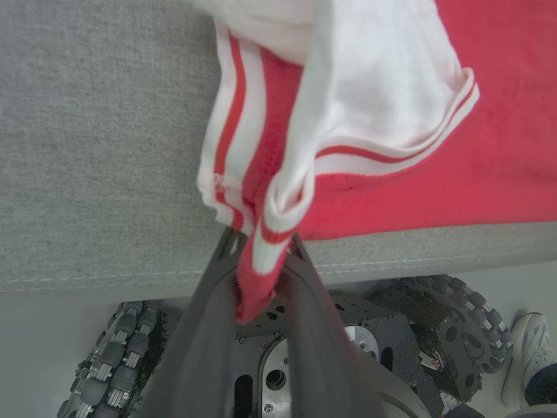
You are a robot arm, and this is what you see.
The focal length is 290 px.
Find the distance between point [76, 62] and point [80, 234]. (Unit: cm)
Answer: Straight line: 6.7 cm.
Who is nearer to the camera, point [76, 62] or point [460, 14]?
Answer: Point [76, 62] is closer to the camera.
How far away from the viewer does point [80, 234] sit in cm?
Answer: That's 10.9 cm.
